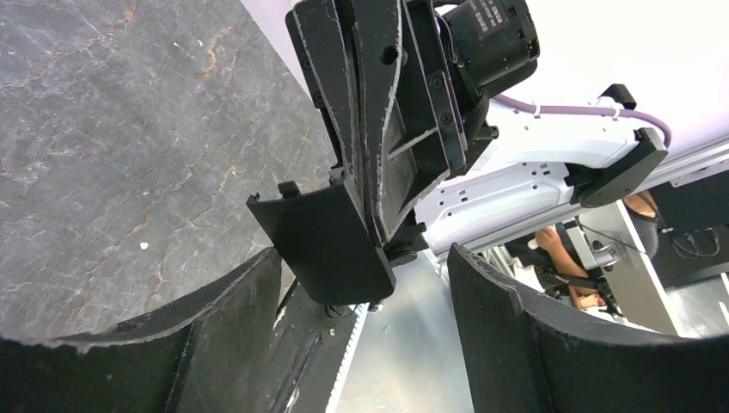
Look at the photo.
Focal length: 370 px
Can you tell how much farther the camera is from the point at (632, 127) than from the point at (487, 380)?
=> About 27.2 cm further away.
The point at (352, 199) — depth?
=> About 11.8 cm from the camera.
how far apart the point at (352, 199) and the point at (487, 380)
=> ~6.5 cm
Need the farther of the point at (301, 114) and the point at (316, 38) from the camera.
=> Looks like the point at (301, 114).
